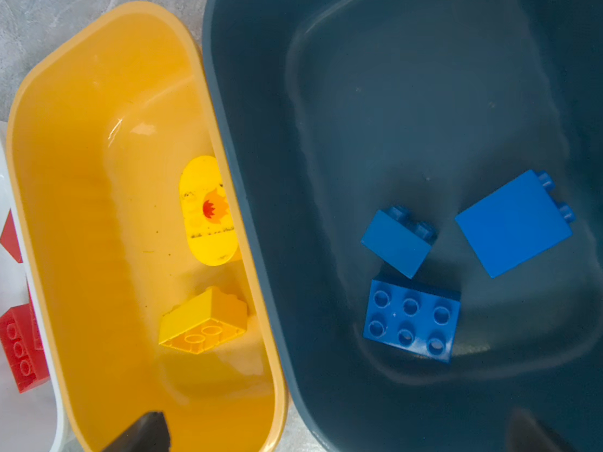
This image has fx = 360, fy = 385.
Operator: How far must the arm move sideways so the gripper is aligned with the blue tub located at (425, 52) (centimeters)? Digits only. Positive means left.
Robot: -5.0
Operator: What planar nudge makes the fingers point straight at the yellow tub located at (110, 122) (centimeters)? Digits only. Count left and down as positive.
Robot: [+17.0, -2.8]
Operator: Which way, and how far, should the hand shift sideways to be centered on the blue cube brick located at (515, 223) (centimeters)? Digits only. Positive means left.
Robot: -8.0
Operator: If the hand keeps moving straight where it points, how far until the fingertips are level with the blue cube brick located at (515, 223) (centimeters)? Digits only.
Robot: 8.3
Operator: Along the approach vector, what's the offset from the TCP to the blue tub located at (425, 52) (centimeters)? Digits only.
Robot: 15.8
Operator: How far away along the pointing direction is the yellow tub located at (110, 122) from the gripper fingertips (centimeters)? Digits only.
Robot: 22.0
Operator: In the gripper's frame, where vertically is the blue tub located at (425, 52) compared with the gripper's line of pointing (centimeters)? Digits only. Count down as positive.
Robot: -7.7
